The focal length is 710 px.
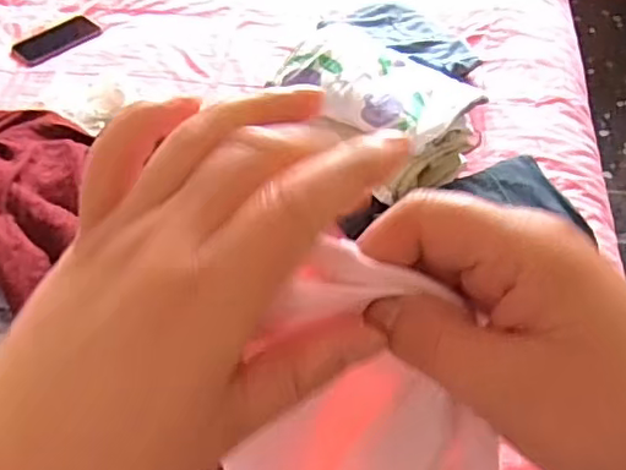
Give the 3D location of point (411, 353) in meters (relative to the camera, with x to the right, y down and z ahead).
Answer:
(0.029, 0.034, 0.209)

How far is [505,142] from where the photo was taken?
3.420ft

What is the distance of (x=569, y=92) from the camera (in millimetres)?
1116

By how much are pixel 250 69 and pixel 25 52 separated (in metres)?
0.387

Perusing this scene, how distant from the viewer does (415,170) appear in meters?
0.900

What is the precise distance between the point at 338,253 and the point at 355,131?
72.3 centimetres

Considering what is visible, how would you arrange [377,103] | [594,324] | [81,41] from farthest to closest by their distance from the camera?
1. [81,41]
2. [377,103]
3. [594,324]

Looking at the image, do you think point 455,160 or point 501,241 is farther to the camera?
point 455,160

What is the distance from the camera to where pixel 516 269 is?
195 mm

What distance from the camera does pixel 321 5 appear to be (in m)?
1.260

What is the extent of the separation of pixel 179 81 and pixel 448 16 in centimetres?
47.5

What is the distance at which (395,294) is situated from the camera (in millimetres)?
214

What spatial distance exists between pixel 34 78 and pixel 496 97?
0.729 meters

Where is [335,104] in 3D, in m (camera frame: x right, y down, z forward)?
(0.029, -0.171, 0.926)

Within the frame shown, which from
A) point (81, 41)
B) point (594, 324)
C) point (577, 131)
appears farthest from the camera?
point (81, 41)

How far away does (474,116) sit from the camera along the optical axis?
108.6 cm

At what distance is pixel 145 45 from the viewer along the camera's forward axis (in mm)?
1198

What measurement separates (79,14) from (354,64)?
23.67 inches

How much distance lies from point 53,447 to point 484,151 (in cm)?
91.6

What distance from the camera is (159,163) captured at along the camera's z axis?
20.7cm

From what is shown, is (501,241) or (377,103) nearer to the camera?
(501,241)

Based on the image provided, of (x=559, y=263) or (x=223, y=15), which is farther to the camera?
(x=223, y=15)

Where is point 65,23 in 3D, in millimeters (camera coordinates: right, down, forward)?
(-436, -373, 1266)
